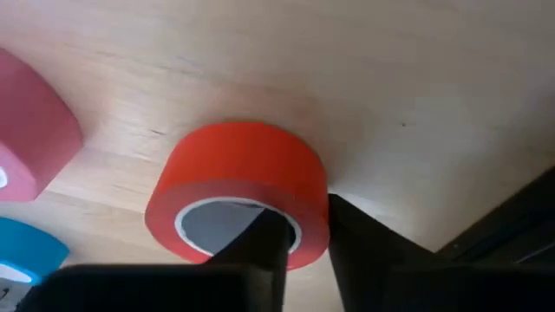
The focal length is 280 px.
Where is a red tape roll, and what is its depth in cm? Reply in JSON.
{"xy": [244, 163], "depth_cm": 7.9}
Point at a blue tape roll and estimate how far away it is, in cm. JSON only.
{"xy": [33, 252], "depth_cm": 18.8}
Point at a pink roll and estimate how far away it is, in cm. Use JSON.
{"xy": [41, 138], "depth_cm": 9.3}
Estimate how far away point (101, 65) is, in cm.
9.1
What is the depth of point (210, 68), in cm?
8.3
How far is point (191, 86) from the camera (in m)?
0.089
